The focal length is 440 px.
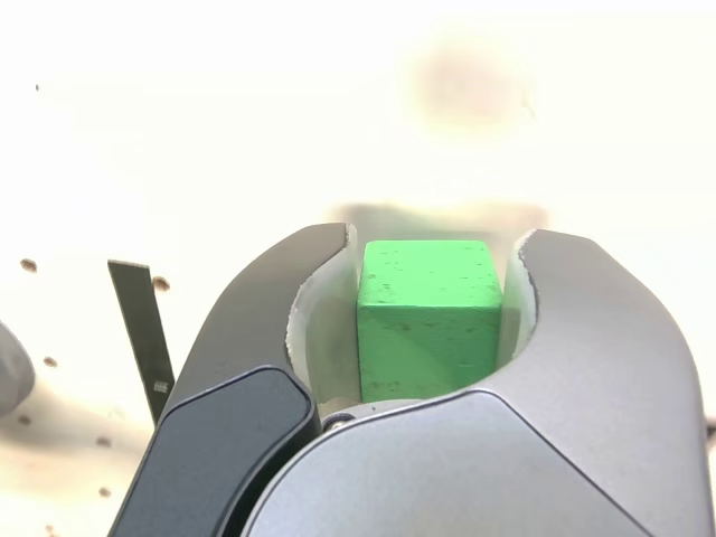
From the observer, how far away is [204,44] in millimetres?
127

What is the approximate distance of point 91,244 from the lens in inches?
7.08

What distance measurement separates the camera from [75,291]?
0.649 feet

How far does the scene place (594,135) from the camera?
12.2cm

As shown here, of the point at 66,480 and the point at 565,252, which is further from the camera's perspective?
the point at 66,480

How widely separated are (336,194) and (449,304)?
0.059 meters

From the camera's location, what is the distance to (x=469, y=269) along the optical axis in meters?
0.121

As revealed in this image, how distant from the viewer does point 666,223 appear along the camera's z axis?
132mm

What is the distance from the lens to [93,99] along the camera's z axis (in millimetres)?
144

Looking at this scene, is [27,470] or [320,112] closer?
[320,112]

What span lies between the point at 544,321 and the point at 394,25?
89mm

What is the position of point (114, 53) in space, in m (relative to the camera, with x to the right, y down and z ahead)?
(-0.074, -0.067, 0.134)

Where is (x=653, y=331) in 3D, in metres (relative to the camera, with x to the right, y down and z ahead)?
(0.047, 0.010, 0.068)

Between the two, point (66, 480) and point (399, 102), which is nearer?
point (399, 102)

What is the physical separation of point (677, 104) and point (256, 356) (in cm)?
12.4

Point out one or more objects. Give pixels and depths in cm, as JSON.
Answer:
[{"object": "green cube", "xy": [427, 319], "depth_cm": 11.0}]

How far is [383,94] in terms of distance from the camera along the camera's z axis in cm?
12.6

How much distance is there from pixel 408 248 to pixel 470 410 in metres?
0.076
